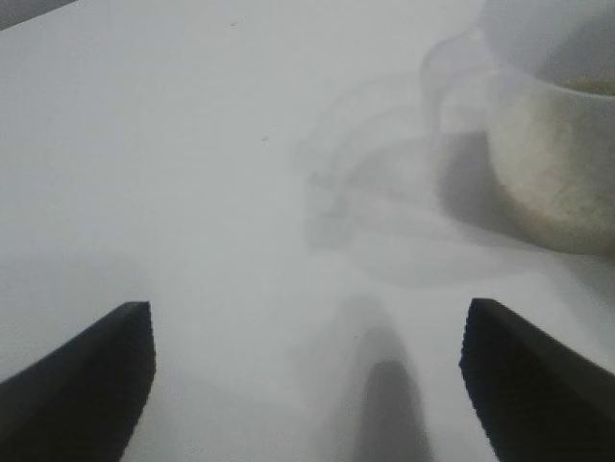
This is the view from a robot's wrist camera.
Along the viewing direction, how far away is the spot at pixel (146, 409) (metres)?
0.173 metres
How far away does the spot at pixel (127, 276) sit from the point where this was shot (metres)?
0.204 metres
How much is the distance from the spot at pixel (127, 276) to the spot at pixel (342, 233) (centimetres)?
9.1 centimetres
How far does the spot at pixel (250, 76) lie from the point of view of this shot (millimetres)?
248 millimetres
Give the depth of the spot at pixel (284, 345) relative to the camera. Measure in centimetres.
16.8 centimetres
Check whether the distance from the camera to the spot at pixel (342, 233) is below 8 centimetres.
no
